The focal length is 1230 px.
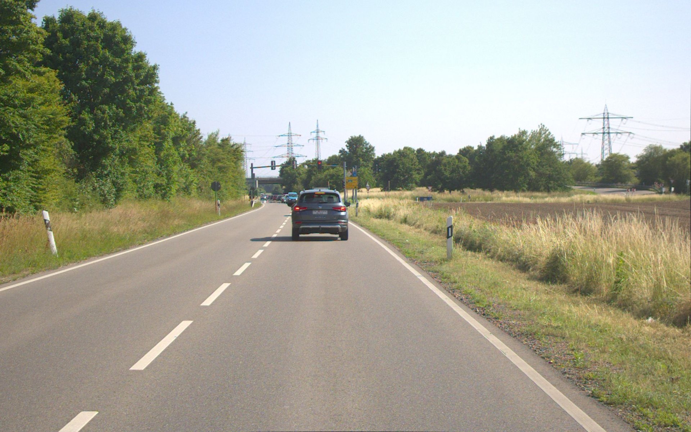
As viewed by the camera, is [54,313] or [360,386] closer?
[360,386]

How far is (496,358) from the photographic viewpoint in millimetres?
11383

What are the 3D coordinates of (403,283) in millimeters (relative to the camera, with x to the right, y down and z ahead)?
(999, 1177, 20241)

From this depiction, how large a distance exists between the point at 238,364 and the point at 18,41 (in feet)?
80.0

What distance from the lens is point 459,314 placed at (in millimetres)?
15373

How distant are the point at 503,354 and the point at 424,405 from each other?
3.02 meters

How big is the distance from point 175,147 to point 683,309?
63.0m

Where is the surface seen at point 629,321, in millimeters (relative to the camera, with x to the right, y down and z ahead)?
(3510, 1337, 15097)

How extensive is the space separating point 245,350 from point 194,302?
487 cm

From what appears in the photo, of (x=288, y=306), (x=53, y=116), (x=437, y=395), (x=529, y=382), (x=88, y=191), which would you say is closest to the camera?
(x=437, y=395)

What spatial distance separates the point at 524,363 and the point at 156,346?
11.6 ft

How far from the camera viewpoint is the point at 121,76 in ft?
169

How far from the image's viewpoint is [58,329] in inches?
527

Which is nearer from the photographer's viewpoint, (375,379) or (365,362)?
(375,379)

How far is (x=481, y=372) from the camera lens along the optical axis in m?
10.4

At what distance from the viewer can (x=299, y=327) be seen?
45.2 feet

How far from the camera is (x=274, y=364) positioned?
1093 centimetres

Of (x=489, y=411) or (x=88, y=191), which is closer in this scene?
(x=489, y=411)

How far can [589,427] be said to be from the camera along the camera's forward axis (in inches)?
317

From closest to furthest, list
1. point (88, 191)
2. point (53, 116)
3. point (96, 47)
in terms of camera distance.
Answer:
point (53, 116) → point (88, 191) → point (96, 47)

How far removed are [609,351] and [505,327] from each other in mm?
2186

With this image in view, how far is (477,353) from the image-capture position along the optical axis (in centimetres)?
1164

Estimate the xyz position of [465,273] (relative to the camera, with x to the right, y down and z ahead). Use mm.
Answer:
(2315, 1154, 23358)
